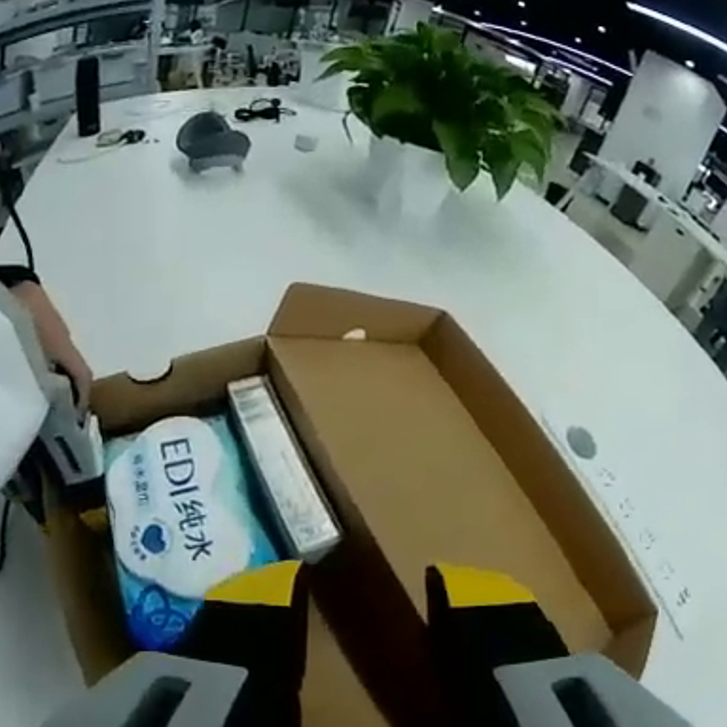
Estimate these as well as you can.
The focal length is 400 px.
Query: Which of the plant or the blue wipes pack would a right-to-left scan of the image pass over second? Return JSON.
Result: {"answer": "the blue wipes pack"}
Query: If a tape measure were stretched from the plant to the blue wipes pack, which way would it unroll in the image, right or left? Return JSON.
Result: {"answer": "left"}
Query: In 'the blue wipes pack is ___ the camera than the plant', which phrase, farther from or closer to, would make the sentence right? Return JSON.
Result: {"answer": "closer to"}
